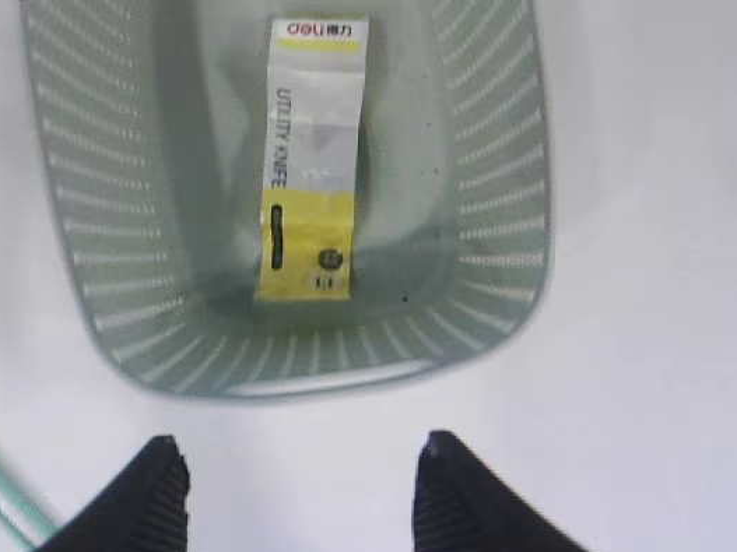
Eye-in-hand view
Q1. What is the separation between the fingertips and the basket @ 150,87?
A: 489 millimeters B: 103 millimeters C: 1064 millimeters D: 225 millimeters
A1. D

